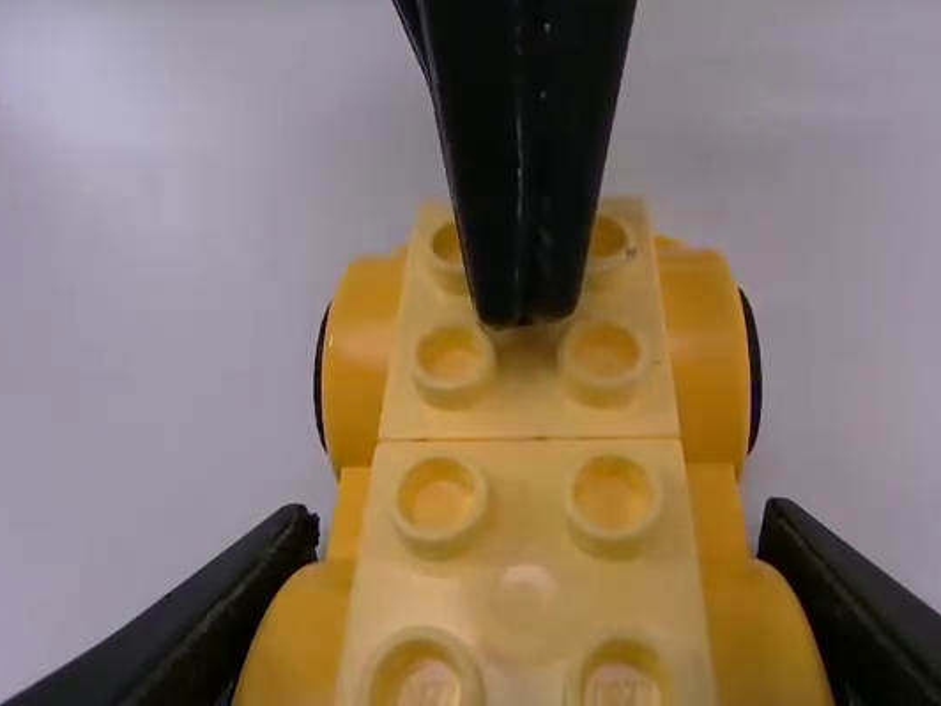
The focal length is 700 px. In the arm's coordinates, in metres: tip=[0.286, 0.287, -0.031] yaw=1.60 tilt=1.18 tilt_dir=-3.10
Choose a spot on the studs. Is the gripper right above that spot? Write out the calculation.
Studs: pixel (604, 361)
Going straight down, the gripper lands at: (539, 543)
Gap right in the image ≈ 0.008 m
Gap up in the image ≈ 0.009 m
Image right, in the arm's axes = (cos(yaw), sin(yaw)) = (cos(1.60), sin(1.60)) = (-0.029, 1.000)
Image up, in the arm's axes = (-sin(yaw), cos(yaw)) = (-1.000, -0.029)
Move = gap right × image right + gap up × image up = 0.008 × (-0.029, 1.000) + 0.009 × (-1.000, -0.029) = (-0.009, 0.008) m
Goal = tip + move = (0.286, 0.287) + (-0.009, 0.008) = (0.277, 0.295) m
Length of the move = √((-0.009)² + 0.008²) = 0.012 m
Lined up (within 0.02 m)? 0.012 < 0.02, so yes
